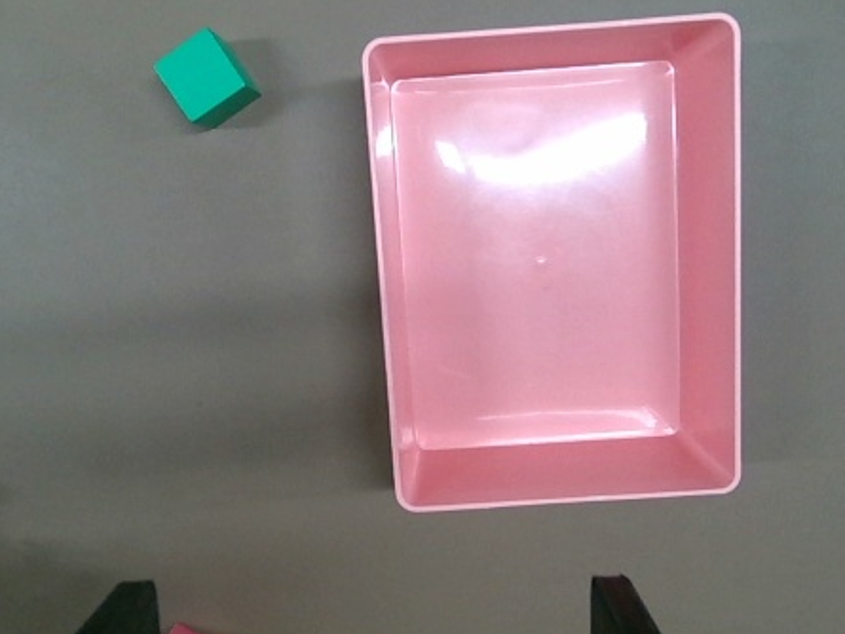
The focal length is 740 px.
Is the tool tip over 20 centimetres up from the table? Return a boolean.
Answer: true
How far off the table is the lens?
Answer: The camera is 58.7 centimetres above the table.
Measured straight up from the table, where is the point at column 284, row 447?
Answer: The point at column 284, row 447 is 0.0 centimetres above the table.
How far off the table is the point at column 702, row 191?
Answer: Relative to the table, the height of the point at column 702, row 191 is 4.3 centimetres.
